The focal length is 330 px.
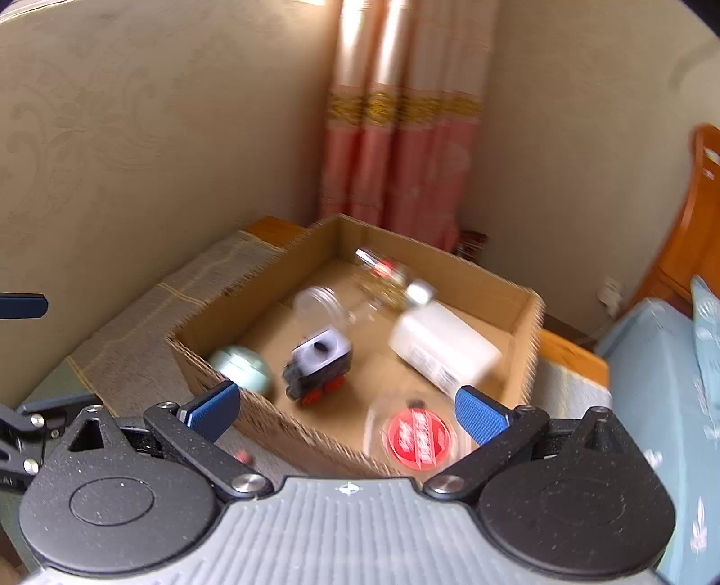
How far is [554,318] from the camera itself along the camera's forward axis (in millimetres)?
1166

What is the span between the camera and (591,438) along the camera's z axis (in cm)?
6.9

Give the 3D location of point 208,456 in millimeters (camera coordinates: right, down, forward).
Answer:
(-32, 33, 65)

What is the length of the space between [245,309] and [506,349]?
0.272 m

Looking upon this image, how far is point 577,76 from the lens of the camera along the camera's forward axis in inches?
25.62

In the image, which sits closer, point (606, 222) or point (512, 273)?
point (606, 222)

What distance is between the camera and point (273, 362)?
0.290 metres

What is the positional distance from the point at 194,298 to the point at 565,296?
4.081ft

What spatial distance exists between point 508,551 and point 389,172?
2.005 ft

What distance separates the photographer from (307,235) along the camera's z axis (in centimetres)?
34.2

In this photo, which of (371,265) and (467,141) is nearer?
(371,265)

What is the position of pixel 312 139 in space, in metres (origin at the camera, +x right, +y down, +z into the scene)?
(-0.066, -0.301, 0.540)

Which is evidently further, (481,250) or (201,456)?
(481,250)

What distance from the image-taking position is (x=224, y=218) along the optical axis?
1.471 ft

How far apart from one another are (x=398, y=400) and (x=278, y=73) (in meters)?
0.460

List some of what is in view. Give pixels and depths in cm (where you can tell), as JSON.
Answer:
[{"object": "red label", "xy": [419, 437], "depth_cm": 21.2}, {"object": "white bottle", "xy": [443, 347], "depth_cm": 27.2}, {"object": "dark blue toy locomotive", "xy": [317, 365], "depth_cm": 23.6}, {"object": "cardboard box", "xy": [522, 324]}, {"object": "clear plastic jar", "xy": [322, 306]}]

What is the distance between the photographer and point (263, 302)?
31.9 centimetres

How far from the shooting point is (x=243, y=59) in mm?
328
